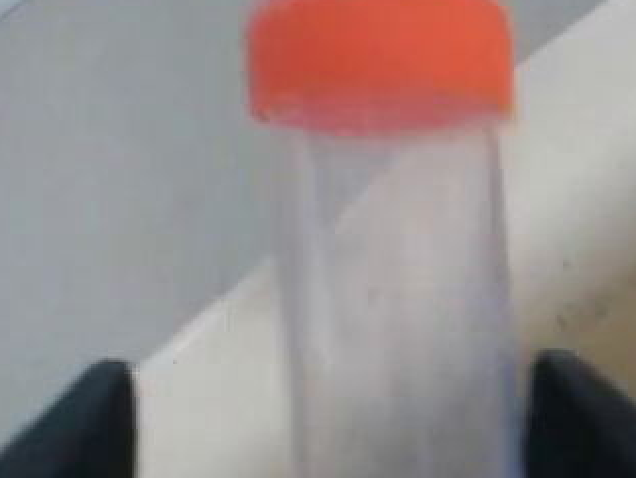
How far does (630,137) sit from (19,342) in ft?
1.101

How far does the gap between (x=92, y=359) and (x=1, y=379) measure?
0.052 m

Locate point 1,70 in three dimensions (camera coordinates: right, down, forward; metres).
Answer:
(-0.201, -0.107, 0.635)

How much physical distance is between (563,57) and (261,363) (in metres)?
0.101

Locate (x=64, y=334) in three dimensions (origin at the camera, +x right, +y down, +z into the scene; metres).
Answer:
(-0.118, 0.044, 0.475)

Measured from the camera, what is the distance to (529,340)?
11.08 inches

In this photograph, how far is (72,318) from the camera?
0.478m

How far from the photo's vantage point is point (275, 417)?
0.257 m

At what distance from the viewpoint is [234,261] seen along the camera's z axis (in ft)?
1.469

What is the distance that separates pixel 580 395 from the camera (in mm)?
105

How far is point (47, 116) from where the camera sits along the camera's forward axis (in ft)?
1.908

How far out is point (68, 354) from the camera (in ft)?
1.528

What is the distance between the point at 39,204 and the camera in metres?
0.540

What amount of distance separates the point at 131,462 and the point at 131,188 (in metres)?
0.405

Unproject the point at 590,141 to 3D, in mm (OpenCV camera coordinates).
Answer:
(65, -23, 238)

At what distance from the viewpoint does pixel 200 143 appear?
19.83 inches

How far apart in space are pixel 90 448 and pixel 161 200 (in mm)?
402

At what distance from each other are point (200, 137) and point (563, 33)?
308 mm
